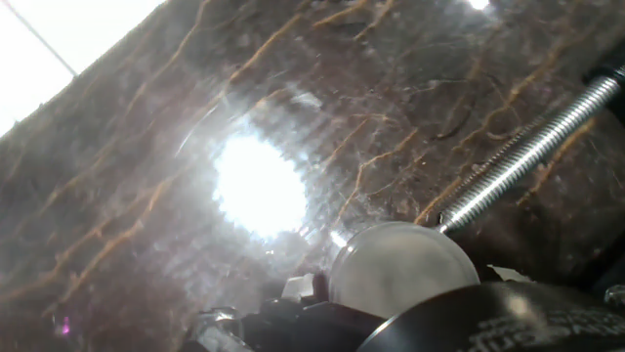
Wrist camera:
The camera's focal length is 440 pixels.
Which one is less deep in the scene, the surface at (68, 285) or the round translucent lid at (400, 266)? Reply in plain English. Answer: I'd say the round translucent lid at (400, 266).
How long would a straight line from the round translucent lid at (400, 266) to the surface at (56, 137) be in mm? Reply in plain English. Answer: Just about 223 millimeters.
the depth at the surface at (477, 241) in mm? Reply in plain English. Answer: That's 277 millimeters.
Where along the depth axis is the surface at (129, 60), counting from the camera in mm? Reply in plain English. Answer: About 281 millimeters from the camera.
